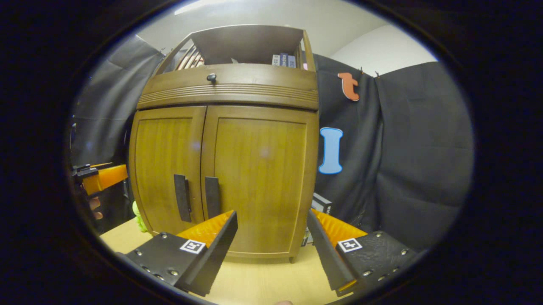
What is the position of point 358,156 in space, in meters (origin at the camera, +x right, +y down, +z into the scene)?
(0.585, 0.010, 0.799)

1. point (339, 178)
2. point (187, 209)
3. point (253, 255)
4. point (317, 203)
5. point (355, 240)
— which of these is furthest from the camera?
point (339, 178)

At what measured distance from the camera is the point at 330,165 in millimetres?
804

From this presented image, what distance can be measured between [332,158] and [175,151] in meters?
0.814

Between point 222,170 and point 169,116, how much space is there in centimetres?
23.5

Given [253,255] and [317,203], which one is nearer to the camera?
[253,255]

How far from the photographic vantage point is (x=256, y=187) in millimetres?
329

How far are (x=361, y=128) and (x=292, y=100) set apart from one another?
2.466 feet

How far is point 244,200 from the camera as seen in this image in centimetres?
32.6

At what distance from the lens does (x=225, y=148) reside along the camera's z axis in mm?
313

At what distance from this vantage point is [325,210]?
1.650ft

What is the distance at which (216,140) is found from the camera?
0.309 meters

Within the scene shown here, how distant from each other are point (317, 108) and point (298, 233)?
41.7 centimetres

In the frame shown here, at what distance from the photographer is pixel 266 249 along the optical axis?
343mm

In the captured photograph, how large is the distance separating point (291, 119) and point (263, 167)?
0.501 ft

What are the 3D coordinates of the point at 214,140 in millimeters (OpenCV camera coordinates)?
(-141, -41, 309)

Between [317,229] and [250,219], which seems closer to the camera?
[317,229]

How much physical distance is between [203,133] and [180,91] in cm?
17.8

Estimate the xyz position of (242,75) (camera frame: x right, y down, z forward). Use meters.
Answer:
(-0.083, -0.253, 0.310)

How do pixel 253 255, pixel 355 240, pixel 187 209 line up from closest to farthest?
pixel 355 240
pixel 187 209
pixel 253 255

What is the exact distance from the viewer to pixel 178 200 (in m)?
0.281

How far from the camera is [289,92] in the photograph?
32.4 centimetres

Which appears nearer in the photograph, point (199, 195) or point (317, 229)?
point (317, 229)
